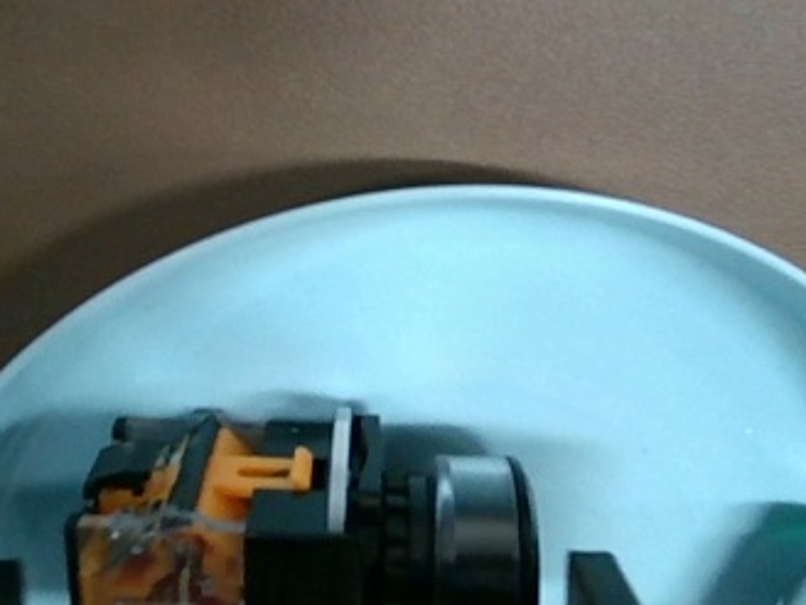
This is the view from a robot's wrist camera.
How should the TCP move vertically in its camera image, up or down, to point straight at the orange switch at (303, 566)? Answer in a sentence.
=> Seen from the hand camera, aiming at the orange switch at (303, 566) calls for a shift up.
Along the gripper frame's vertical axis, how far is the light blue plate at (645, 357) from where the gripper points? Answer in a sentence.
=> To line the gripper up with the light blue plate at (645, 357) in its own frame, it must move 4.1cm up.
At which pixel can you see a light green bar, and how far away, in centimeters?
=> I can't spot any light green bar.
